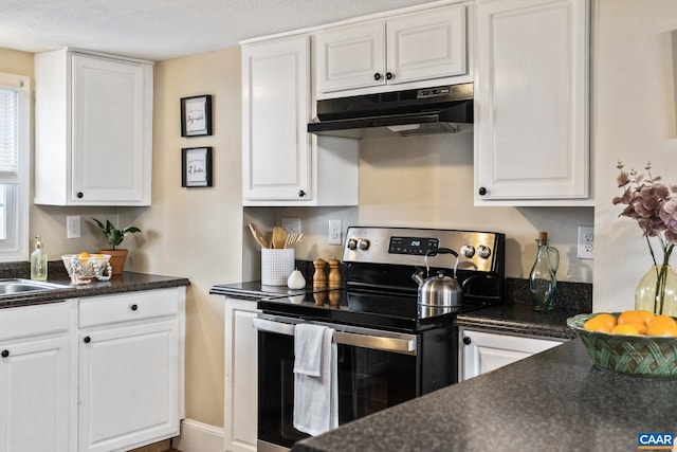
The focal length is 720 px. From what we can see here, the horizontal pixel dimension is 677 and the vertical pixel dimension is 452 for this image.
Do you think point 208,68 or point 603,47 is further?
point 208,68

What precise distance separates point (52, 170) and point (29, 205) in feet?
0.84

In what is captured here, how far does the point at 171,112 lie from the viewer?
3908 millimetres

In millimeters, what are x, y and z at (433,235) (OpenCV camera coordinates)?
(411, 41, 3127)

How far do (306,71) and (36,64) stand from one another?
1519 millimetres

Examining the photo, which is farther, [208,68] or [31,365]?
[208,68]

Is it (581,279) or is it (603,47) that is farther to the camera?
(581,279)

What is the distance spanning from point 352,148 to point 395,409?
2.27 m

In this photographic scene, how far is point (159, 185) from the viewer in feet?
13.0

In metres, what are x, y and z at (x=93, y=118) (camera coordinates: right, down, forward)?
(-1.26, -0.55, 3.70)

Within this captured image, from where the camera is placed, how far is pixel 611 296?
235 centimetres

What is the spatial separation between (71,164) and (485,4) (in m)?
2.17

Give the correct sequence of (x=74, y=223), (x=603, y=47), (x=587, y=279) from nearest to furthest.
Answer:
(x=603, y=47)
(x=587, y=279)
(x=74, y=223)

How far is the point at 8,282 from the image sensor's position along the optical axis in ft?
11.8

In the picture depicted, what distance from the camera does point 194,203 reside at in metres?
3.80

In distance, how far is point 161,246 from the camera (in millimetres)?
3945

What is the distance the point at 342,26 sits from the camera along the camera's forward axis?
3127 millimetres

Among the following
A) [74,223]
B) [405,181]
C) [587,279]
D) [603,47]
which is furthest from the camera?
[74,223]

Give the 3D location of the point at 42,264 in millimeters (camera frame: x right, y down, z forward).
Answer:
(-1498, 193, 3650)

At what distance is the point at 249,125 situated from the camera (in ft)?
11.4

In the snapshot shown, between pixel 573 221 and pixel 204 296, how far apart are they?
188 centimetres

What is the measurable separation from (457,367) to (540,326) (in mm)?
380

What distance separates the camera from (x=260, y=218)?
3715 mm
